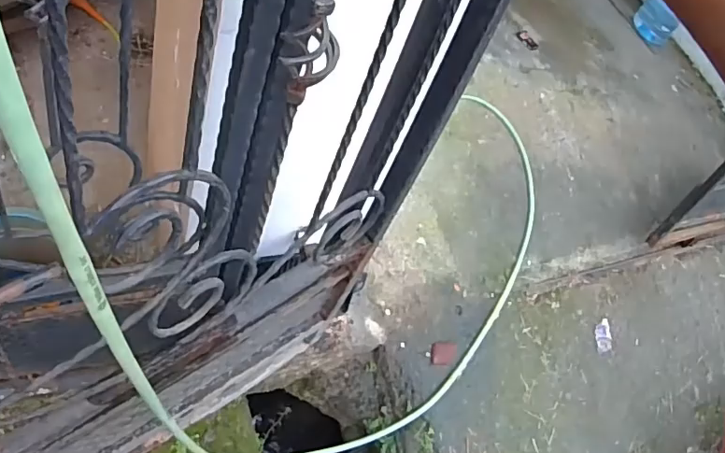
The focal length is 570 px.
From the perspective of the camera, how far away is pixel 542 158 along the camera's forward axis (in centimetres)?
220.5

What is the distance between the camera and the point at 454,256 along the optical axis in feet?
6.028

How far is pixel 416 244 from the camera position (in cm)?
178.3

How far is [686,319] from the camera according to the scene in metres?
2.267

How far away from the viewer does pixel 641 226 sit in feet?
7.753

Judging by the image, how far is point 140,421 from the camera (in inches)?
37.09
